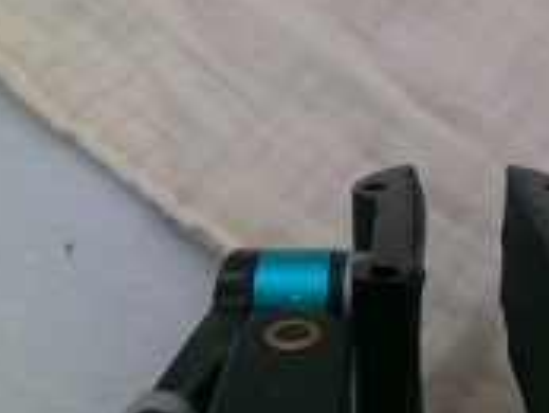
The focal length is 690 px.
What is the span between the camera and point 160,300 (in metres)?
0.133

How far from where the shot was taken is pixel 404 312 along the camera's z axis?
7.3cm

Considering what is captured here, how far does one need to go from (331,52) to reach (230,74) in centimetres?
2.3

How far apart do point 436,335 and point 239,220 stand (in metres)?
0.048

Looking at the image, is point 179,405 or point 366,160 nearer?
point 179,405

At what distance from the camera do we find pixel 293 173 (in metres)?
0.143

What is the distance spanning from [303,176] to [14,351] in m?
0.061

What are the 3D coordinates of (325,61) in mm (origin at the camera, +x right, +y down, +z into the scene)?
(12, -33, 156)

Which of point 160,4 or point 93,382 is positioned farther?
point 160,4

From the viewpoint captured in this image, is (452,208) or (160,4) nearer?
(452,208)

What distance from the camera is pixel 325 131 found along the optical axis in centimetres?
14.7

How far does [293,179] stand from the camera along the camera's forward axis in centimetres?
14.2

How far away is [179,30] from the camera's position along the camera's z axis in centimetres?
16.4

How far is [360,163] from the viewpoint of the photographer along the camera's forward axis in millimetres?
142

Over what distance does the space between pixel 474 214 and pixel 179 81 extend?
0.073 m

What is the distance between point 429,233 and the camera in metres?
0.121

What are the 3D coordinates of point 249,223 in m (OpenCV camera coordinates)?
(-0.004, 0.003, 0.138)
